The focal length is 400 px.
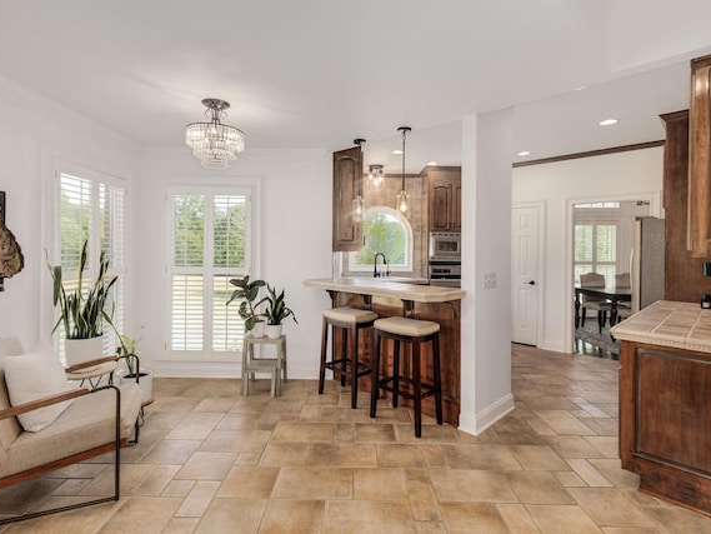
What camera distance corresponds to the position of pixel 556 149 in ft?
16.5

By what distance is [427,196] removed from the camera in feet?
19.8

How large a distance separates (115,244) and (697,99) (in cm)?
474

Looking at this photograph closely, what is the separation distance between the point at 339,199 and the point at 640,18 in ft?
9.23

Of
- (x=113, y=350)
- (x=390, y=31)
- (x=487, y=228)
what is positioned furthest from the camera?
(x=113, y=350)

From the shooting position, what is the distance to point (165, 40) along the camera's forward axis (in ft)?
6.96

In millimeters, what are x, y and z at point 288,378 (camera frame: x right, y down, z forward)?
(-743, 1228, 4402)

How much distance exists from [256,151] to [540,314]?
4353mm

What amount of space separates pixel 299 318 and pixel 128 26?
3.06 m

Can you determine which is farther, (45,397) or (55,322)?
(55,322)

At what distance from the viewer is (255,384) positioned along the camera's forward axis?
4.24 meters

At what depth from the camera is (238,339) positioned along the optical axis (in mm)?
4406

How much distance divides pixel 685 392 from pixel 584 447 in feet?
3.18

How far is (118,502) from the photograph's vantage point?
2.22 meters

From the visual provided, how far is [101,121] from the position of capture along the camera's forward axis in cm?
353

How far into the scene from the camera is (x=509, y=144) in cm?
341

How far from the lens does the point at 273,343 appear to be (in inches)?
155

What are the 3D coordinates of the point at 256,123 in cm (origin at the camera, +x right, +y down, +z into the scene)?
(-86, -125, 348)

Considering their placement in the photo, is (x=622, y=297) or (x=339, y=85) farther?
(x=622, y=297)

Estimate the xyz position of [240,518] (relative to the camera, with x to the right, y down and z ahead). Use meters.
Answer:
(-0.60, 1.31, 2.09)

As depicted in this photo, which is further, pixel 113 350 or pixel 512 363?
pixel 512 363

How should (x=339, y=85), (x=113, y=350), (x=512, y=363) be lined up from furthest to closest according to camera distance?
(x=512, y=363)
(x=113, y=350)
(x=339, y=85)

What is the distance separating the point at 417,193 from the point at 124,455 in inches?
202
